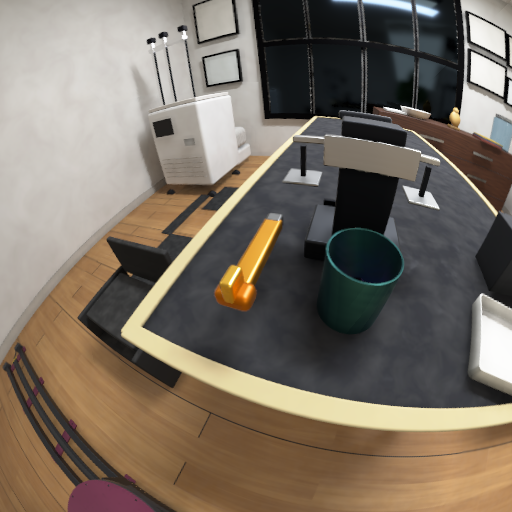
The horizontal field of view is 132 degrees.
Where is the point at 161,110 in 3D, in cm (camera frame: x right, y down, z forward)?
(-88.4, -136.1, 162.9)

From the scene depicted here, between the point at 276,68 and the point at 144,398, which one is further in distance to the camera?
the point at 276,68

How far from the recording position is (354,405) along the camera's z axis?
0.596ft

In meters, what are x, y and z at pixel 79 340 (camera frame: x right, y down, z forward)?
(-1.122, 0.537, 1.021)

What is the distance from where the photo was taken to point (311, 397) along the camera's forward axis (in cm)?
19.7

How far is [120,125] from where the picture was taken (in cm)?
169.8

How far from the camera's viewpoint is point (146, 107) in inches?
75.23

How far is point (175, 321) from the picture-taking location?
0.294m

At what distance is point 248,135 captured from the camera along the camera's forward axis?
2.815 meters

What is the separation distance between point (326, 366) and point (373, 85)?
9.237 feet

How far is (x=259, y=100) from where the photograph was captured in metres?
2.402

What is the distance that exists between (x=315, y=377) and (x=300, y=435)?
0.724m

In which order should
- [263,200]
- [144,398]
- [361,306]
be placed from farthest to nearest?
[144,398]
[263,200]
[361,306]

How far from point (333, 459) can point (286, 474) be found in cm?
18.9

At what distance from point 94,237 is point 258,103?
2527 millimetres

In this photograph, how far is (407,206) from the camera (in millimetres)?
458

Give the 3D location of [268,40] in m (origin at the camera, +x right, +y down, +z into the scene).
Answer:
(0.148, -2.550, 1.733)

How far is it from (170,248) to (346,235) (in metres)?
1.509

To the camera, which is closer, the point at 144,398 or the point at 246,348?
the point at 246,348

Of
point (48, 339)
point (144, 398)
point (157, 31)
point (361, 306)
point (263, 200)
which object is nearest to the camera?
point (361, 306)

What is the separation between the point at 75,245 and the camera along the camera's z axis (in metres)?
1.577

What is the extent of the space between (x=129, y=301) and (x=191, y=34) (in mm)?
3449

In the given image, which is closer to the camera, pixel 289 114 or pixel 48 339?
pixel 48 339
